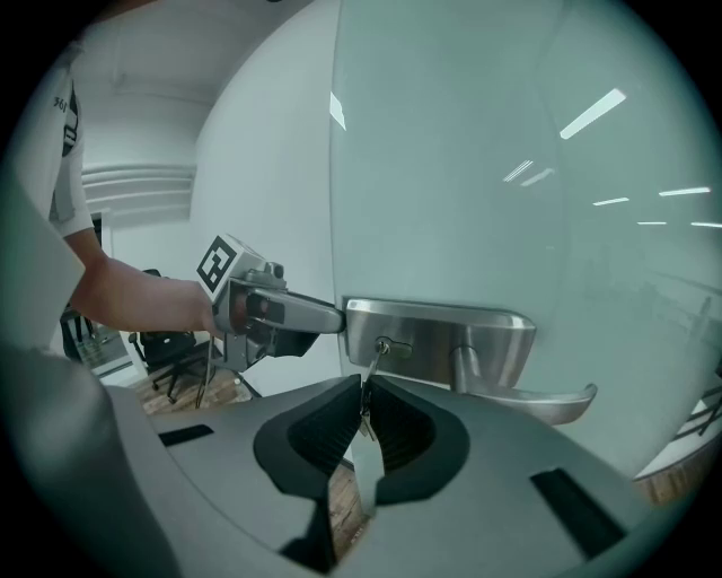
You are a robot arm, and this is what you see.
I'm trying to figure out if the keyhole at (384, 344) or the metal lock plate at (463, 338) is closer to the camera. Which? -> The metal lock plate
I'm trying to figure out if the spot at (343, 178) or the spot at (467, 173) is closer to the camera. Which? -> The spot at (467, 173)
I'm trying to figure out if the spot at (494, 247) or the spot at (384, 298) is closer to the camera. Which? -> The spot at (494, 247)
What is the true 3D distance from the metal lock plate at (463, 338) to the keyhole at (384, 344)? Measure in metres. -> 0.074 m
Distance of the spot at (425, 264) relative to the spot at (452, 272)? Measure in metres. -> 0.025 m
Is the spot at (425, 264) nearer than 0.34 m to the camera or not? Yes or no? -> Yes
i need the depth for the spot at (452, 272)
Measure in metres. -> 0.137 m
